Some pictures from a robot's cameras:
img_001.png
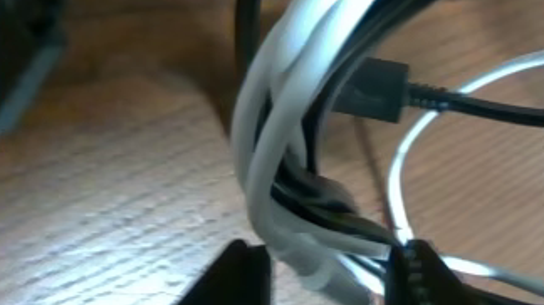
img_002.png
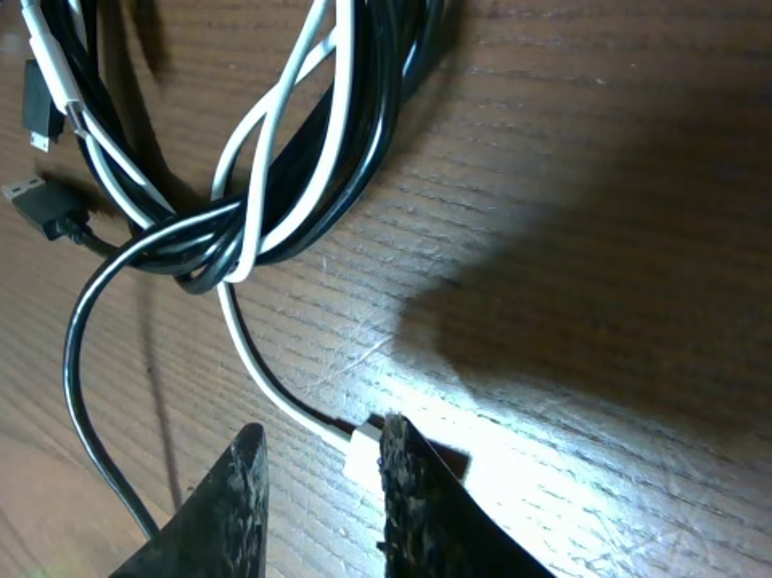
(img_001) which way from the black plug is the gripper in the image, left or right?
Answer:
right
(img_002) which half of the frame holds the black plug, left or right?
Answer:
left
